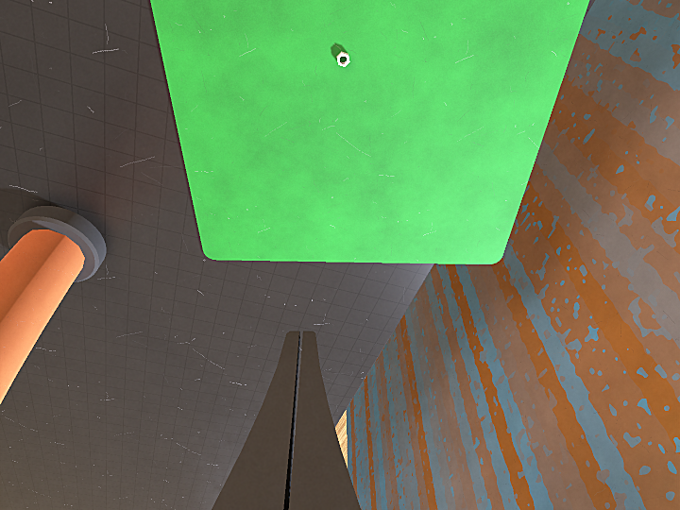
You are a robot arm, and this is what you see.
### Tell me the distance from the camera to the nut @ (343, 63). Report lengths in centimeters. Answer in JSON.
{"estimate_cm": 36.5}

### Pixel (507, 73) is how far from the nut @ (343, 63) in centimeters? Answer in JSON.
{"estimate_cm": 14.0}

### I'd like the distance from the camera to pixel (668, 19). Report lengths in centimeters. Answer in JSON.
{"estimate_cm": 69.8}

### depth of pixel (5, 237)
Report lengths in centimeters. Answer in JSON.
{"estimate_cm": 48.1}

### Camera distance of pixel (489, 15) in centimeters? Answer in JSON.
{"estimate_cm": 34.7}

